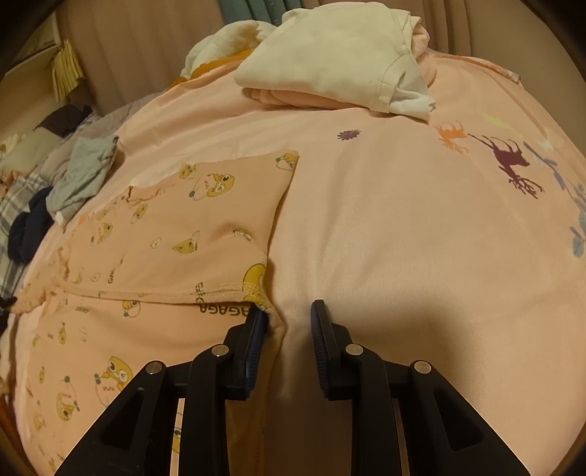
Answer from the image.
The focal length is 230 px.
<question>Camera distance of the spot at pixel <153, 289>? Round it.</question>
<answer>5 in</answer>
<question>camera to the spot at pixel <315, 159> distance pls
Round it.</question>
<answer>7 in</answer>
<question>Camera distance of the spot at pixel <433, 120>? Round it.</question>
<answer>8 in</answer>
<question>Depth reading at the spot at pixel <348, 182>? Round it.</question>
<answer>6 in</answer>
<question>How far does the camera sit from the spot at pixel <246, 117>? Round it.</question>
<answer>12 in</answer>
